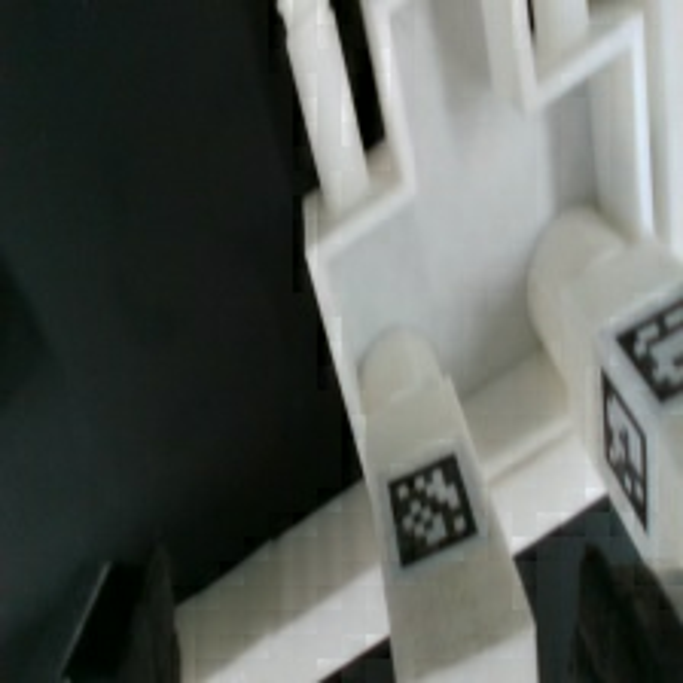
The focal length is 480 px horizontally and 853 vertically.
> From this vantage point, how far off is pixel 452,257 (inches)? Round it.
7 in
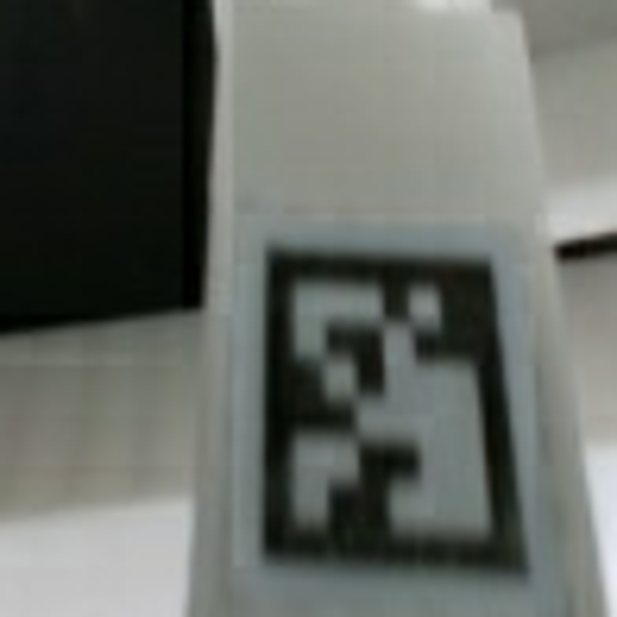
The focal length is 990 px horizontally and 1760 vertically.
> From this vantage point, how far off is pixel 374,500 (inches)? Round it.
3 in
